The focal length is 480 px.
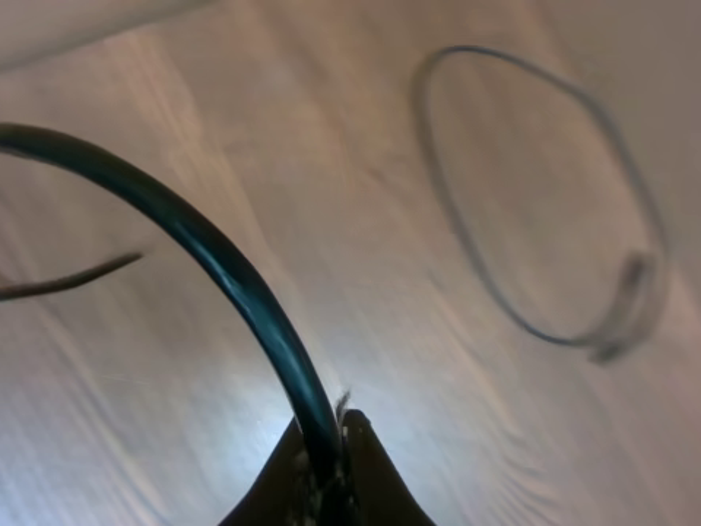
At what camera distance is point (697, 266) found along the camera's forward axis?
494 mm

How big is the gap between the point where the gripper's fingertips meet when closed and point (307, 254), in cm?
31.5

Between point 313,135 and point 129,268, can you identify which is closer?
point 129,268

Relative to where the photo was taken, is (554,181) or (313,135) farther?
(554,181)

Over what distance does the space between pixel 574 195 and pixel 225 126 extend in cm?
35.0

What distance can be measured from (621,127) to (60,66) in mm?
532

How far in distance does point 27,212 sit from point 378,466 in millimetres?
387

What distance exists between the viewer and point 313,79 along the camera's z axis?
0.43 m

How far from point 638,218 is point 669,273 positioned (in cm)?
6.7

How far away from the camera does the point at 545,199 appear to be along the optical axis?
47.9 centimetres

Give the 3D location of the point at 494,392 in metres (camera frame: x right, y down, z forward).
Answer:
(0.129, 0.117, 0.430)

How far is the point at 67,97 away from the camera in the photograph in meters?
0.38

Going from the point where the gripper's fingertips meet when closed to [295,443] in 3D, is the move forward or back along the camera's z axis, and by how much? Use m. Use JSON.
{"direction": "back", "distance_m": 0.020}

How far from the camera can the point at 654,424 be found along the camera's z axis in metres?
0.47

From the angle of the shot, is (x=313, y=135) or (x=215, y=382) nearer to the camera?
(x=215, y=382)

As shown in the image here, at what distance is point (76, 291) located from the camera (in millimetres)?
355

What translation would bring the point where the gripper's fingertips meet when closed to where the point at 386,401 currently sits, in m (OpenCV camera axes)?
(0.033, 0.083, 0.308)

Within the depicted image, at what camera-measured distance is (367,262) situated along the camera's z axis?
16.49 inches

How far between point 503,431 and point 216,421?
0.819 feet

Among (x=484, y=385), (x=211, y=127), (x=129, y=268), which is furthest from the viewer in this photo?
(x=484, y=385)

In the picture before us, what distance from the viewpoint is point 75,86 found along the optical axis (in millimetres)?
378

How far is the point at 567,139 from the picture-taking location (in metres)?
0.50

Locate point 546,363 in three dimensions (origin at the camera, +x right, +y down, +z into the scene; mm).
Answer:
(184, 94, 449)

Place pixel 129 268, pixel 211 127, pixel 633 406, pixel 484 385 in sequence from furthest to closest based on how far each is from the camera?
pixel 633 406 → pixel 484 385 → pixel 211 127 → pixel 129 268

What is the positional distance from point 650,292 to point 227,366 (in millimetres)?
428

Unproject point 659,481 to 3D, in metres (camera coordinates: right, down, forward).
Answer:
(0.298, 0.211, 0.460)

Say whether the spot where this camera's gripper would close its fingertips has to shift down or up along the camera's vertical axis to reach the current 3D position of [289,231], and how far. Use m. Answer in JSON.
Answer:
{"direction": "up", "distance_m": 0.061}
